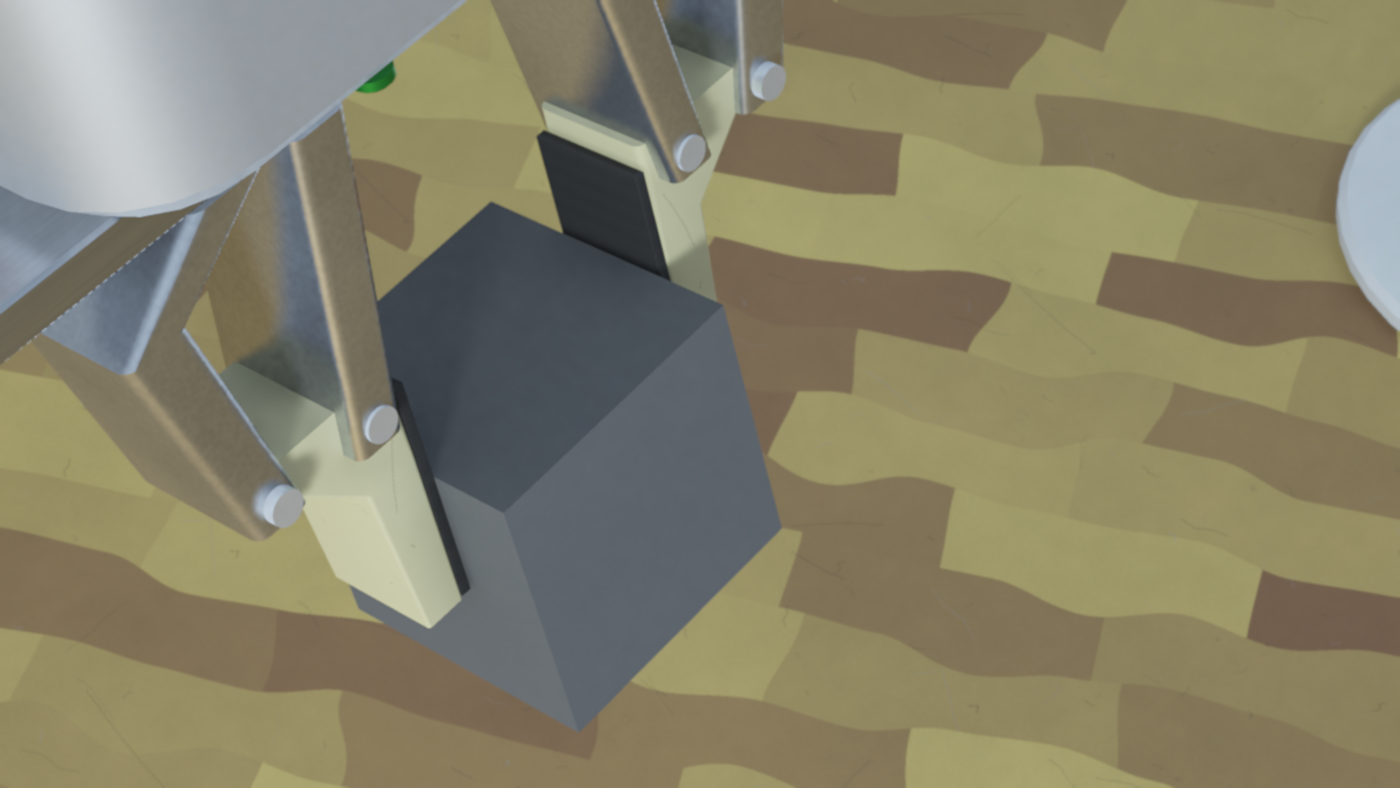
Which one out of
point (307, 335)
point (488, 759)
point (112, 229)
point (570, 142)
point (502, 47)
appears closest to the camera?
point (112, 229)

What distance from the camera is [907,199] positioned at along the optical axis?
903 millimetres

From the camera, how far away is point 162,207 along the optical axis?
332mm

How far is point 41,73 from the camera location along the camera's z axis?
0.319 m

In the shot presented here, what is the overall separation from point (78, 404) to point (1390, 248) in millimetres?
340

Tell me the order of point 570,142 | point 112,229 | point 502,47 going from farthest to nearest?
point 502,47 > point 570,142 > point 112,229

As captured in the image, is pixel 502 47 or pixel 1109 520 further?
pixel 502 47

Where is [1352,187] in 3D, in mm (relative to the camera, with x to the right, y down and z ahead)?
(172, -55, 895)

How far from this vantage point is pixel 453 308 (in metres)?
0.412

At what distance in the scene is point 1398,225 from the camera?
0.886 meters

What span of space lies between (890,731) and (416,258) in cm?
19.1

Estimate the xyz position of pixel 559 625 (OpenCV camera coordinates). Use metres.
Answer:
(-0.017, 0.027, 0.401)

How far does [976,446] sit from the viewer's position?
85.0cm

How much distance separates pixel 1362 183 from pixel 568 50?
537mm

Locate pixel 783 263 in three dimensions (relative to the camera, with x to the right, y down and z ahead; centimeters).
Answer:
(2.2, -3.4, 88.9)

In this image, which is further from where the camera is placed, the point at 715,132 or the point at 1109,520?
the point at 1109,520

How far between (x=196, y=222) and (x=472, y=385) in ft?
0.208

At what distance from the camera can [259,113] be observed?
0.330 metres

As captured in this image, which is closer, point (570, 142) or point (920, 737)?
point (570, 142)

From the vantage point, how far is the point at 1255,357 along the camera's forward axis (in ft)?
2.849

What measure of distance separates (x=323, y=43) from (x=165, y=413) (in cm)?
4.5

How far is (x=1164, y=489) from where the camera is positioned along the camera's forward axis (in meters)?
0.841

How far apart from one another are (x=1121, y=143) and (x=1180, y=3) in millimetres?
58
